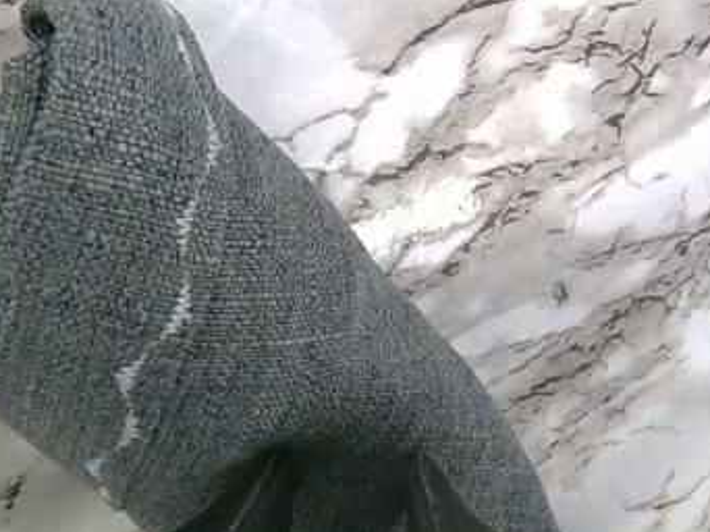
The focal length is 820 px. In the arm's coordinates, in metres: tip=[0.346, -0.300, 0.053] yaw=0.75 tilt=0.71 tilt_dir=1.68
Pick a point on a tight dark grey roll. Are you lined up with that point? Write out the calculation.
Tight dark grey roll: pixel (142, 285)
Where the gripper would land if it went straight down: (346, 472)
Offset right in the picture: about -0.034 m
Offset up in the picture: about 0.038 m
Picture right, in the arm's axes = (cos(yaw), sin(yaw)) = (cos(0.75), sin(0.75)) = (0.732, 0.682)
Picture up, in the arm's axes = (-sin(yaw), cos(yaw)) = (-0.682, 0.732)
Move = offset right * picture right + offset up * picture up = -0.034 * (0.732, 0.682) + 0.038 * (-0.682, 0.732) = (-0.051, 0.005) m
New position = tip + move = (0.346, -0.300) + (-0.051, 0.005) = (0.295, -0.295) m
Distance to move = sqrt((-0.051)^2 + 0.005^2) = 0.051 m
Lined up (within 0.02 m)? 0.051 >= 0.02, so no
